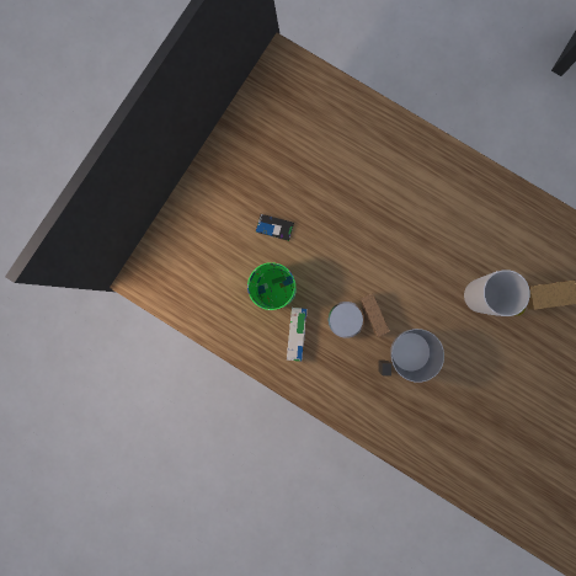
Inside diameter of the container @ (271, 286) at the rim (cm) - 10 centimetres
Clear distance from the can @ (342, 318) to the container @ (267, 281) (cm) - 9 centimetres
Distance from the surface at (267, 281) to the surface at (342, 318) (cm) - 20 centimetres
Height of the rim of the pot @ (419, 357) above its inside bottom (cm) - 8 centimetres
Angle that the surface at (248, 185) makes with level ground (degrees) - 0 deg
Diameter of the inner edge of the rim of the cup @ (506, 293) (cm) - 9 centimetres
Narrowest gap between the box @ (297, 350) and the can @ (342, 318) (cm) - 5 centimetres
